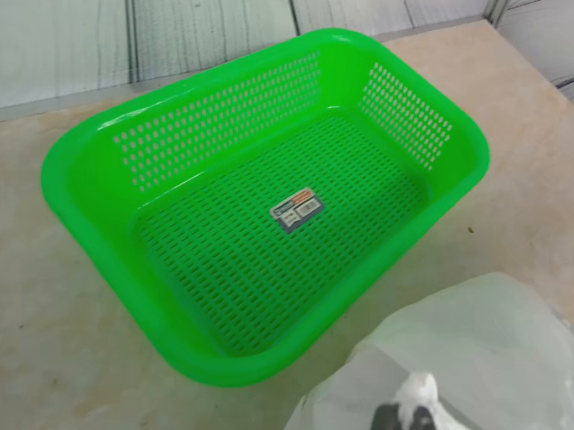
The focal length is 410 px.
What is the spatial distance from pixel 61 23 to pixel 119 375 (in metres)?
0.337

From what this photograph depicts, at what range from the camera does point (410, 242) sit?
0.352 m

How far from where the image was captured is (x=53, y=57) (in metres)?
0.508

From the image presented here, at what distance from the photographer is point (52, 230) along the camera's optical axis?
45.0 cm

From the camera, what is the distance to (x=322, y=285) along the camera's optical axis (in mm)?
424

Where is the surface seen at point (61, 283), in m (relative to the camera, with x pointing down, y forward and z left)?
(0.053, 0.423, 0.184)

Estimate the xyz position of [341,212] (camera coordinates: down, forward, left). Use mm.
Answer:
(-2, 467, -67)

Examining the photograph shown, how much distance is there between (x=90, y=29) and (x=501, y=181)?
517 millimetres

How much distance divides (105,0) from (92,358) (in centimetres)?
33.5

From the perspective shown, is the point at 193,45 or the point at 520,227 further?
the point at 193,45

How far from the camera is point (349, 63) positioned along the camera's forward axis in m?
0.497

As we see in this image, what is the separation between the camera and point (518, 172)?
524 mm

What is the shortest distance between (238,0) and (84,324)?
380 mm

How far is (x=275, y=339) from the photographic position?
1.292 ft

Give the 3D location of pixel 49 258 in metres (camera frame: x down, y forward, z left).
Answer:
(0.033, 0.435, 0.199)

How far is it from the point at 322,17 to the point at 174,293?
0.422 metres

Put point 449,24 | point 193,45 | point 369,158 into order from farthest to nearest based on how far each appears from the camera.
point 449,24
point 193,45
point 369,158

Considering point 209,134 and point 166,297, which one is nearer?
point 166,297

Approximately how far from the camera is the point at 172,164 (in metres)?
0.455

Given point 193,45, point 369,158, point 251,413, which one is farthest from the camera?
point 193,45

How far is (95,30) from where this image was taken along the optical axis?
504mm

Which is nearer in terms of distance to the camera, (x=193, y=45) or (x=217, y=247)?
(x=217, y=247)

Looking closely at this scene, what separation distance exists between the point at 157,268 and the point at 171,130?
0.122m
